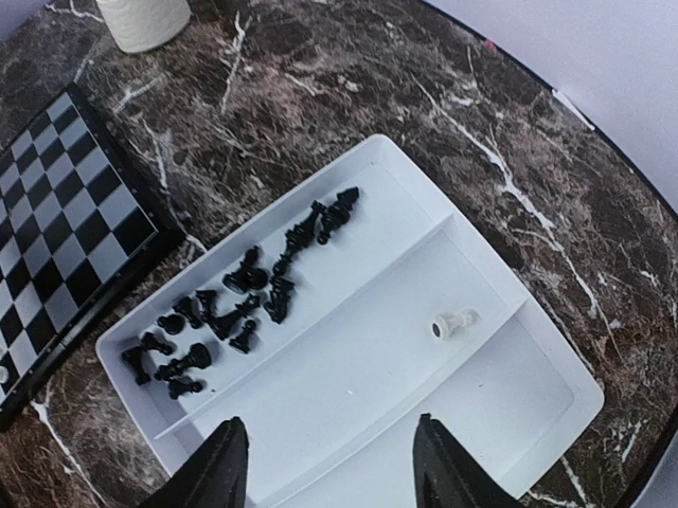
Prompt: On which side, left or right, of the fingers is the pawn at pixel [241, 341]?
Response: left

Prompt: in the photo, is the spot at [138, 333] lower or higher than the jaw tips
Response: higher

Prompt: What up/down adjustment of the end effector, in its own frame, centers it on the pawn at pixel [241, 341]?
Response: 6.9 centimeters down

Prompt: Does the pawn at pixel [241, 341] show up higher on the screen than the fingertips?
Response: yes

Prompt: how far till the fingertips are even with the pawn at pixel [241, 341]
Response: 12.8 centimeters

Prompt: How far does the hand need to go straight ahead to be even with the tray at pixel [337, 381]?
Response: 11.7 centimeters

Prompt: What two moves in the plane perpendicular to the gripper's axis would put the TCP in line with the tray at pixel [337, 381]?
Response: 0.5 centimeters to the right; 9.5 centimeters down

